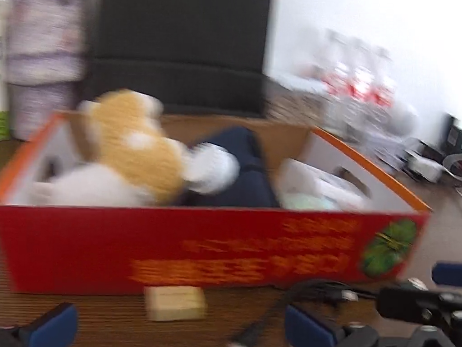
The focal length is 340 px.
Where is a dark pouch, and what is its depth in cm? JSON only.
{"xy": [242, 178], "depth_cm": 25.5}
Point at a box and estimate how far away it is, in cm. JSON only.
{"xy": [184, 249], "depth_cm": 20.4}
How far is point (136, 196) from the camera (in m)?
0.237
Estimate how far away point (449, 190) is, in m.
0.505
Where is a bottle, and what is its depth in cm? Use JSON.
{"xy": [319, 187], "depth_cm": 27.5}
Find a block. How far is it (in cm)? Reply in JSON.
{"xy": [176, 303], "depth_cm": 20.6}
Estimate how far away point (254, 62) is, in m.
0.444
